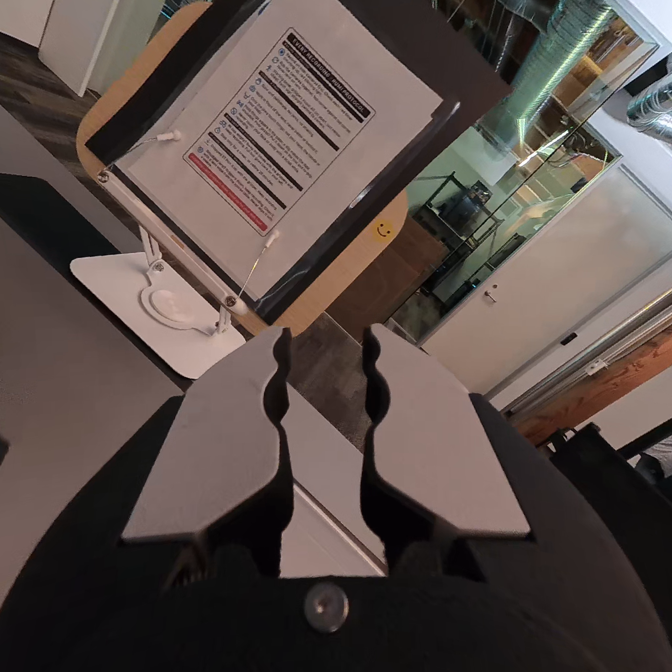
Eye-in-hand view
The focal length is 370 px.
**the depth at the surface at 488,85?
Options: 24 cm | 47 cm**
47 cm

**Let me know the depth of the surface at 638,89.
Options: 458 cm | 280 cm | 171 cm | 750 cm**
280 cm

**From this vantage point, how far off is the surface at 172,392?
Options: 231 cm | 133 cm | 44 cm | 76 cm**
44 cm

**Distance from the surface at 219,244 to the surface at 214,218?
Options: 3 cm | 5 cm | 9 cm**
3 cm

**What's the range from the camera to the surface at 159,107?
Options: 143 cm | 266 cm | 41 cm | 77 cm**
41 cm

